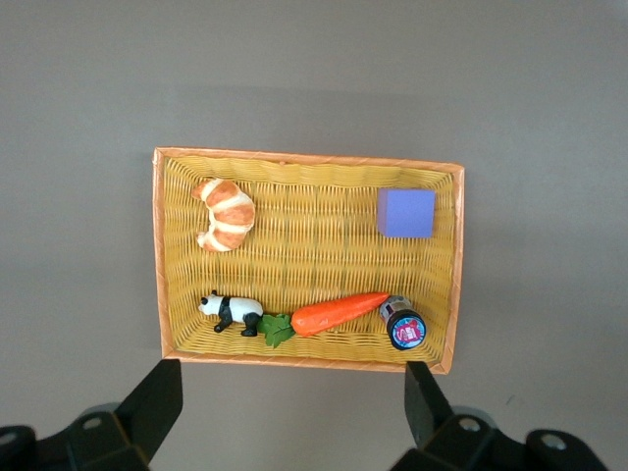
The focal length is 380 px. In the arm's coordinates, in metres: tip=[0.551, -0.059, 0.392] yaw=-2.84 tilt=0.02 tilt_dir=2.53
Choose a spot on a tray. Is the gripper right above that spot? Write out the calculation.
Tray: at (315, 247)
Spot straight below the gripper: (306, 254)
Gap right in the picture ≈ 0.013 m
Gap up in the picture ≈ 0.009 m
Picture right, in the arm's axes = (cos(yaw), sin(yaw)) = (cos(-2.84), sin(-2.84)) = (-0.955, -0.297)
Picture up, in the arm's axes = (-sin(yaw), cos(yaw)) = (0.297, -0.955)
Move = gap right · picture right + gap up · picture up = 0.013 · (-0.955, -0.297) + 0.009 · (0.297, -0.955) = (-0.010, -0.012) m
New position = tip + move = (0.551, -0.059) + (-0.010, -0.012) = (0.541, -0.071) m
Length of the move = √((-0.010)² + (-0.012)²) = 0.016 m
Lined up (within 0.02 m)? 0.016 < 0.02, so yes
